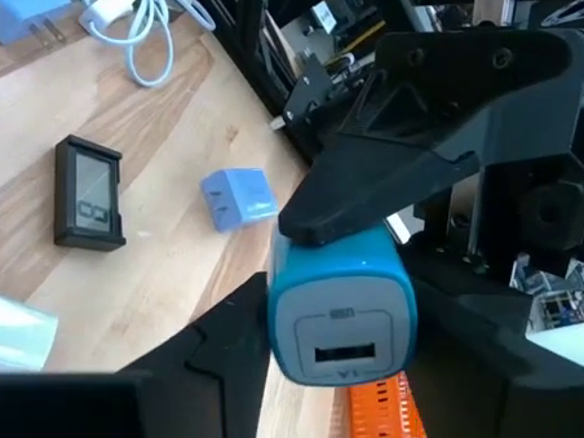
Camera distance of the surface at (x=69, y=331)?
21.4 cm
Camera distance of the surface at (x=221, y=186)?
33.0 cm
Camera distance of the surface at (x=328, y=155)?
10.3 cm
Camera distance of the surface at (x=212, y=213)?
33.8 cm
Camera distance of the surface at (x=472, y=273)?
13.9 cm
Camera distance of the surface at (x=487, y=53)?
11.0 cm
